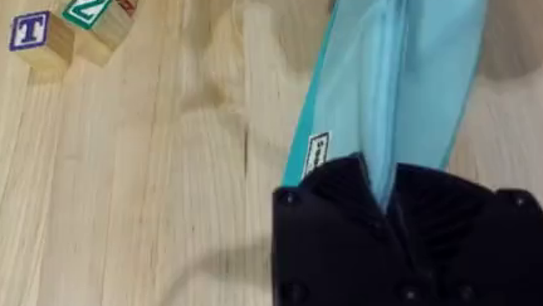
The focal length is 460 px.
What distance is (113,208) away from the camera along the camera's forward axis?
0.300 m

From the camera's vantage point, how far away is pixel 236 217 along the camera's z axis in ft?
0.926

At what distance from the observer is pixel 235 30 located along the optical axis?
1.057 feet

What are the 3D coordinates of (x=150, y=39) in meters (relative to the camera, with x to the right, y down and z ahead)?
(-0.089, -0.083, 0.334)

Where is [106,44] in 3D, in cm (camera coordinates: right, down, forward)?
(-12.0, -7.9, 32.9)

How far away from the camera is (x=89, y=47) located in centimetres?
33.5

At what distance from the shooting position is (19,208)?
1.030 ft

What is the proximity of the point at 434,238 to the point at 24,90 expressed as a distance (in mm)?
326

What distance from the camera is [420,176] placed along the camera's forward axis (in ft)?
0.511

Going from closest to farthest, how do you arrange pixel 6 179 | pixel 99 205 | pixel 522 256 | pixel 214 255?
pixel 522 256, pixel 214 255, pixel 99 205, pixel 6 179

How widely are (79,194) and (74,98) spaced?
7.3cm

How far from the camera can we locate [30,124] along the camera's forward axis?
33.3cm

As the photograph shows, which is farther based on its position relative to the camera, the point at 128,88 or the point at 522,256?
the point at 128,88

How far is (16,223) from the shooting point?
31.1cm

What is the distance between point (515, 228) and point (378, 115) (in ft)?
0.198

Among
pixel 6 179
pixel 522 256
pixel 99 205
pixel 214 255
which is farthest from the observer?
pixel 6 179

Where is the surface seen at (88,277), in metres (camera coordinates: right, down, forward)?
(-0.116, 0.079, 0.289)

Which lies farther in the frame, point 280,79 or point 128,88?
point 128,88

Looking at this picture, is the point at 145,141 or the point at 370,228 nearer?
the point at 370,228

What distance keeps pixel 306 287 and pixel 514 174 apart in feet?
0.663

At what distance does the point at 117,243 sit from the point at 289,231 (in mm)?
200

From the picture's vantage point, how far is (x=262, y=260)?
10.70 inches

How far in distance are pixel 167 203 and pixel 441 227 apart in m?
0.201
